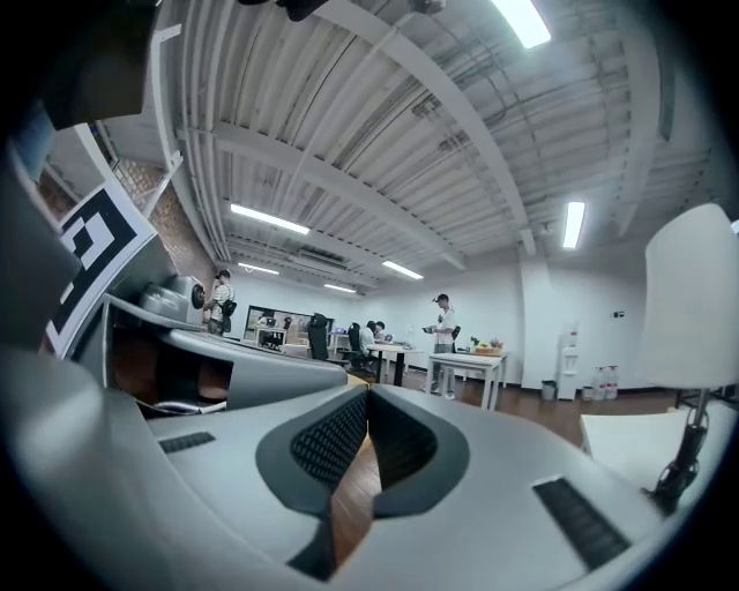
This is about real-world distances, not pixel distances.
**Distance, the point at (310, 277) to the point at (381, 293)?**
Around 7.8 feet

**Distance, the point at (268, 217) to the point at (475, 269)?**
Around 13.5 feet

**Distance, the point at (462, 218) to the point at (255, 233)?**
Around 13.9 feet

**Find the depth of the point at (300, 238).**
Around 10.5 feet

